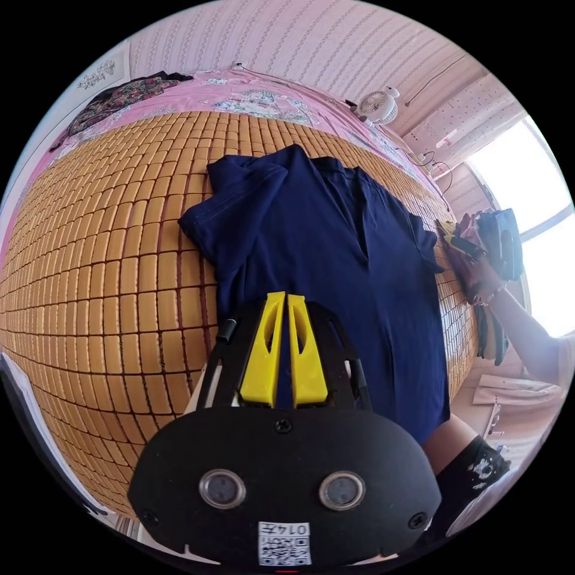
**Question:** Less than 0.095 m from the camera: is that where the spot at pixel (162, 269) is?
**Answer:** No

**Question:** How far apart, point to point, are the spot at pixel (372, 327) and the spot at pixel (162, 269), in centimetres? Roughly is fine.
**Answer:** Around 25 cm, point to point.

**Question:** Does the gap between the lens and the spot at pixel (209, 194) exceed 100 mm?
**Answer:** Yes

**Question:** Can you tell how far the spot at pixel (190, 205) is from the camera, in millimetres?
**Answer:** I'd estimate 153 mm.

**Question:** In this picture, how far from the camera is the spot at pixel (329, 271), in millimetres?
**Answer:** That's 194 mm.

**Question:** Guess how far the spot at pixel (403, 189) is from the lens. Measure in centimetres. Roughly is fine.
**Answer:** 39 cm from the camera.

